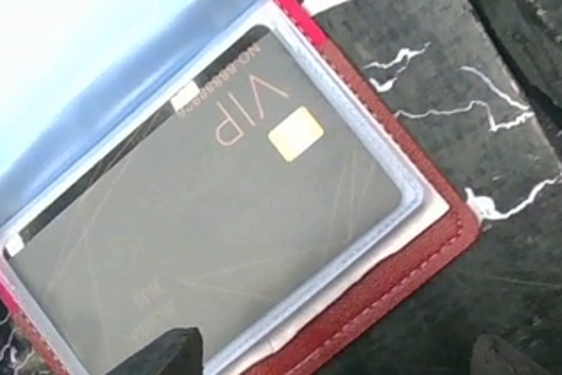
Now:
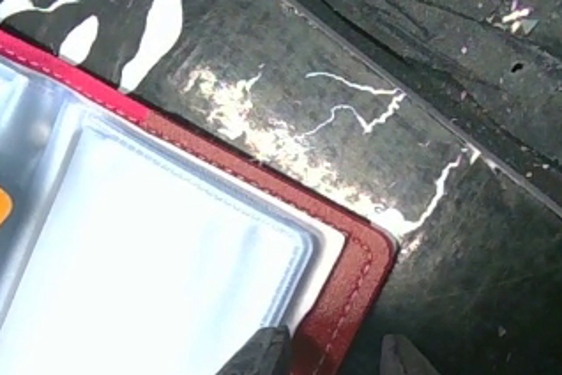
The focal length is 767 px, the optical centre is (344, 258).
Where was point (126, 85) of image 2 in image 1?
[308, 9]
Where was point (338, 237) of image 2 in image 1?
[441, 204]
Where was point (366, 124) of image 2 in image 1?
[494, 124]
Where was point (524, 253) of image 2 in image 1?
out of view
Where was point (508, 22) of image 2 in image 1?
out of view
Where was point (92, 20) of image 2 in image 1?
out of view
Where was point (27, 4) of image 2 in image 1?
out of view
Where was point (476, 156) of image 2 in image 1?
out of view
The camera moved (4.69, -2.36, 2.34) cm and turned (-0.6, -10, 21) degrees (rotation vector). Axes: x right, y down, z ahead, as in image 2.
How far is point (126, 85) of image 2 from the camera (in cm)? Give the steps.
Match in image 1: (308, 9)
Lens distortion: small
With the camera's turn undone = (308, 9) rotated by (0.6, 10, -21) degrees = (351, 6)
Parallax in x = 351 - 126 = 225 px
Pixels from centre = 351 - 344 = 7 px
Depth = (focal length * move right - pixels from centre * move ahead) / parallax = (767 * 4.69 - 7 * 2.34) / 225 = (3597.23 - 16.38) / 225 = 3580.85 / 225 = 15.9 cm
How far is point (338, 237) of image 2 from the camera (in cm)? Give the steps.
Match in image 1: (441, 204)
Lens distortion: small
With the camera's turn undone = (441, 204) rotated by (0.6, 10, -21) degrees = (550, 137)
Parallax in x = 550 - 338 = 212 px
Pixels from centre = 550 - 344 = 206 px
Depth = (focal length * move right - pixels from centre * move ahead) / parallax = (767 * 4.69 - 206 * 2.34) / 212 = (3597.23 - 482.04) / 212 = 3115.19 / 212 = 14.7 cm
